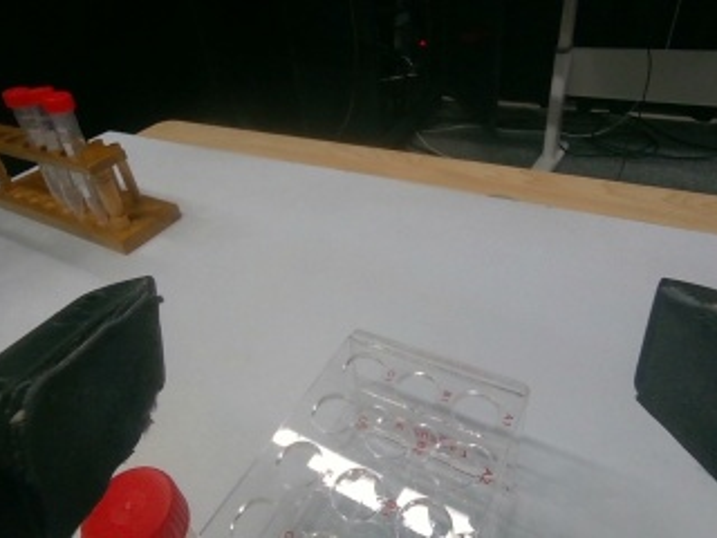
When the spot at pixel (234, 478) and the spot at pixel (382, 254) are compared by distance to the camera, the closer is the spot at pixel (234, 478).
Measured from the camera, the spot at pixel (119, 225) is 0.425 m away.
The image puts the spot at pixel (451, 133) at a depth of 2.043 m.
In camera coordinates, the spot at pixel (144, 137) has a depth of 0.646 m.
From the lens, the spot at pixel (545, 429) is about 0.250 m away.
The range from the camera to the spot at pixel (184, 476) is 0.250 m.
